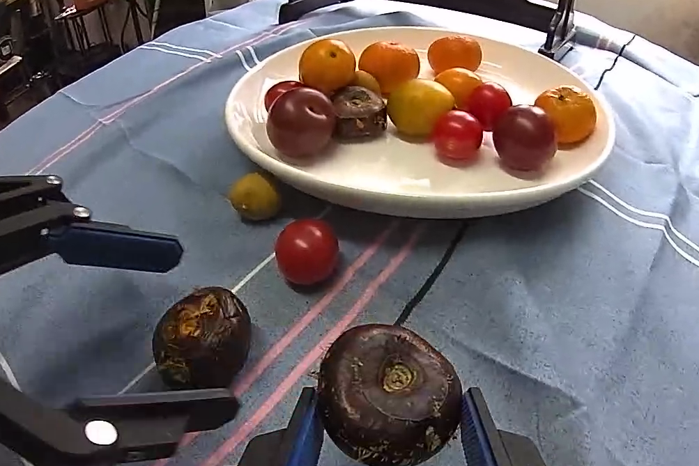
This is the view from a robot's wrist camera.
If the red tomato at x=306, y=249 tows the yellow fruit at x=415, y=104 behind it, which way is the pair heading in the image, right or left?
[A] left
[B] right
[A] left
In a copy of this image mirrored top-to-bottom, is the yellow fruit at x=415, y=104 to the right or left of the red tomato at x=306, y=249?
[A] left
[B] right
[B] right
